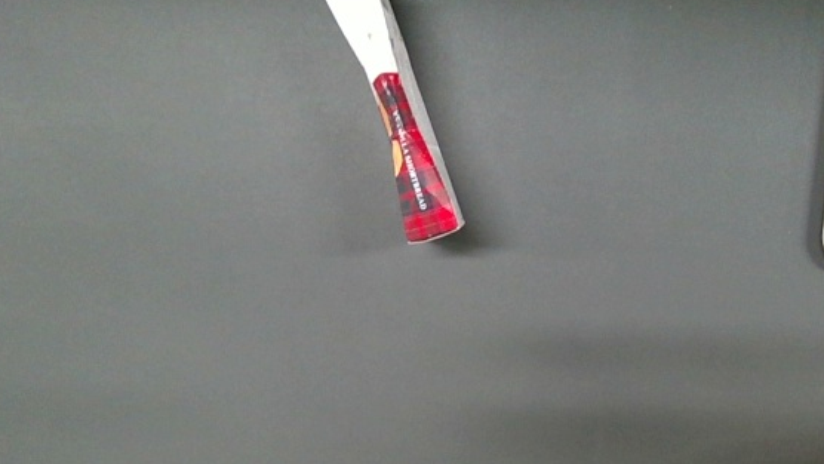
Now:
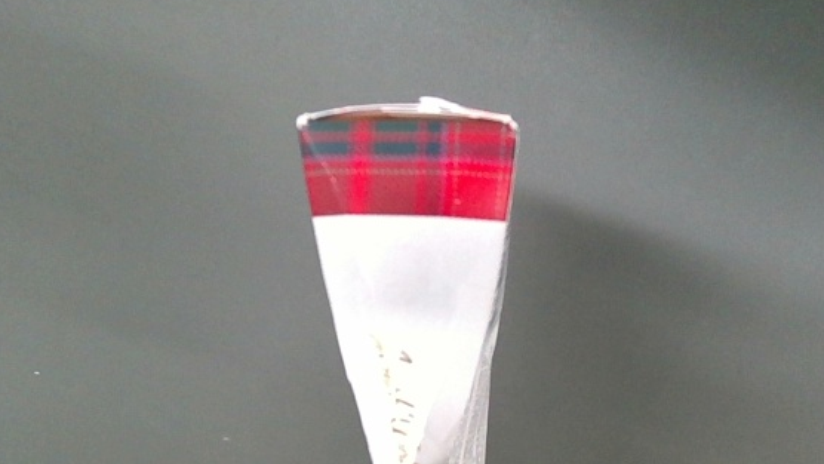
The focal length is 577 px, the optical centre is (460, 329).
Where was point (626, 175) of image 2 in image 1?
[499, 105]
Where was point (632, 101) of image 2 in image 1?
[480, 43]
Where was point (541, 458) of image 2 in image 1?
[525, 398]
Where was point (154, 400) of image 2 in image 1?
[159, 463]
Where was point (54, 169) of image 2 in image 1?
[25, 270]
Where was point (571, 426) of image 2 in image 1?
[540, 354]
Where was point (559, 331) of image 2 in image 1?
[495, 265]
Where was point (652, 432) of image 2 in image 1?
[616, 334]
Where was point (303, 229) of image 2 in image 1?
[246, 249]
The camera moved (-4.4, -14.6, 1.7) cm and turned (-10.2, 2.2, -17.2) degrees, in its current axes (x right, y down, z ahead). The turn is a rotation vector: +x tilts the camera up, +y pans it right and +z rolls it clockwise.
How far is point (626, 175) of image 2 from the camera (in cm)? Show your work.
Same point in image 1: (499, 105)
Lens distortion: small
With the camera's turn undone = (499, 105) rotated by (10.2, -2.2, 17.2) degrees = (566, 0)
Parallax in y = 0 − 175 = -175 px
Pixels from centre = 0 − 329 = -329 px
Depth = (focal length × move down − pixels from centre × move ahead) ÷ parallax = (577 × (-14.6) − (-329) × 1.7) ÷ (-175) = (-8424.2 − (-559.3)) ÷ (-175) = -7864.9 ÷ (-175) = 44.9 cm
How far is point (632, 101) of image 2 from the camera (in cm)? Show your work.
Same point in image 1: (480, 43)
Lens distortion: small
With the camera's turn undone = (480, 43) rotated by (10.2, -2.2, 17.2) degrees = (568, -78)
Parallax in y = -78 − 101 = -179 px
Pixels from centre = -78 − 329 = -407 px
Depth = (focal length × move down − pixels from centre × move ahead) ÷ parallax = (577 × (-14.6) − (-407) × 1.7) ÷ (-179) = (-8424.2 − (-691.9)) ÷ (-179) = -7732.3 ÷ (-179) = 43.2 cm
